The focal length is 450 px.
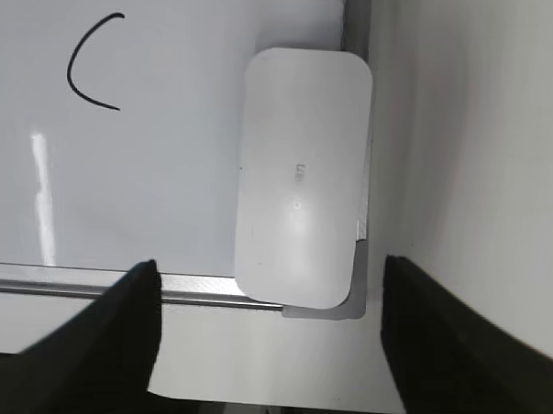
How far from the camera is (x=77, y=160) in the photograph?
0.27 metres

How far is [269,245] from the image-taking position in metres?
0.24

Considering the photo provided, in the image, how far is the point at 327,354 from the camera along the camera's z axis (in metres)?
0.28

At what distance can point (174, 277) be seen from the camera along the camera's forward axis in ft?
0.91

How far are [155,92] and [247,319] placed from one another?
0.15 metres

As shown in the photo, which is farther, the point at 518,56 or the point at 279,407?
the point at 279,407

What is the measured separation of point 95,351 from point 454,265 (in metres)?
0.23

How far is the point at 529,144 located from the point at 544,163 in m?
0.01

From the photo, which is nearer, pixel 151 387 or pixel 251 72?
pixel 251 72

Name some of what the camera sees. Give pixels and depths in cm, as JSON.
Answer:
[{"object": "eraser", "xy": [301, 175], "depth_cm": 23.3}]

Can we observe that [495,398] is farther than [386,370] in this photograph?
No

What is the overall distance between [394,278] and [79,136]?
0.738 ft

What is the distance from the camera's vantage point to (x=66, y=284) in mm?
288

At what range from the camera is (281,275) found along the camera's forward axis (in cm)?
24.6

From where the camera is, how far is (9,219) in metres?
0.28

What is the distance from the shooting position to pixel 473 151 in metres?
0.25

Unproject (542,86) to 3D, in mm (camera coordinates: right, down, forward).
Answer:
(142, -65, 242)

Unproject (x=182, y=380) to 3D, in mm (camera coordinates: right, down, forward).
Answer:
(-61, 113, 298)
